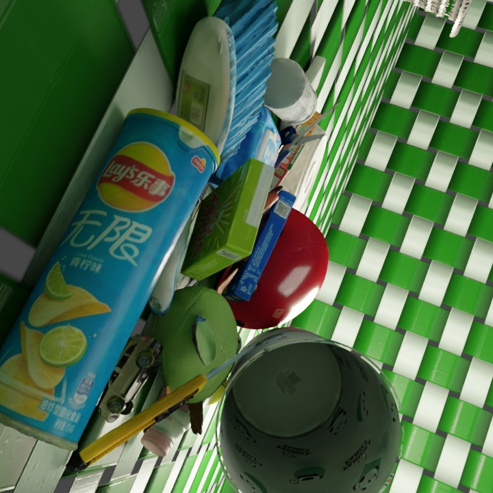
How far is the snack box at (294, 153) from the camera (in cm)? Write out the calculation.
Edges: (325, 116), (273, 179)
Real size parallel to the image plane ≈ 12.4 cm
Size in the image = √((325 − 273)² + (179 − 116)²) = 82 px
Focal length ≈ 630 px
Distance = focal length × real size ÷ size in the image = 630 × 12.4 ÷ 82 = 95.3 cm
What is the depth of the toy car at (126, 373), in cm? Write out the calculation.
Edges: (152, 337), (104, 419)
Real size parallel to the image plane ≈ 9.3 cm
Size in the image = √((152 − 104)² + (419 − 337)²) = 95 px
Distance = focal length × real size ÷ size in the image = 630 × 9.3 ÷ 95 = 61.7 cm
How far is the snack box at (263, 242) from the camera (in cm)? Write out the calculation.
Edges: (284, 190), (233, 301)
Real size parallel to the image plane ≈ 16.9 cm
Size in the image = √((284 − 233)² + (301 − 190)²) = 122 px
Distance = focal length × real size ÷ size in the image = 630 × 16.9 ÷ 122 = 87.3 cm
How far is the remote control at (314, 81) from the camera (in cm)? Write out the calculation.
Edges: (321, 56), (291, 125)
Real size parallel to the image plane ≈ 11.3 cm
Size in the image = √((321 − 291)² + (125 − 56)²) = 75 px
Distance = focal length × real size ÷ size in the image = 630 × 11.3 ÷ 75 = 94.9 cm
